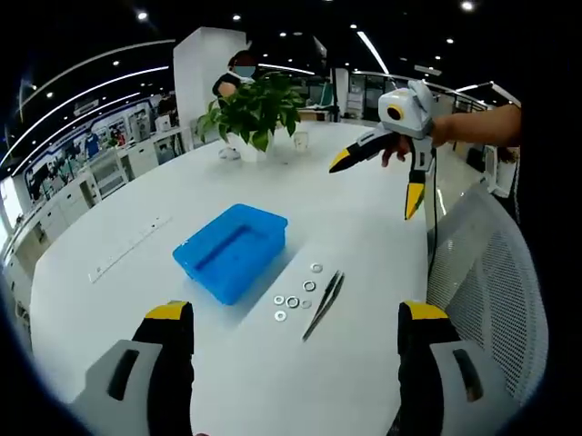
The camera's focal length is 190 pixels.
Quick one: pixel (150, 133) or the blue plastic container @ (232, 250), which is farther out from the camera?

Pixel (150, 133).

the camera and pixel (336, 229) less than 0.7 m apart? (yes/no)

Yes.

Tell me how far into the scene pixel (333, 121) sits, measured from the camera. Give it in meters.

1.695 m.

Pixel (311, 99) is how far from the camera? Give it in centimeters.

525.7 cm.

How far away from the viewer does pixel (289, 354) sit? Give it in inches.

7.4 in.

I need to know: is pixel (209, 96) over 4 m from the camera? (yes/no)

No.

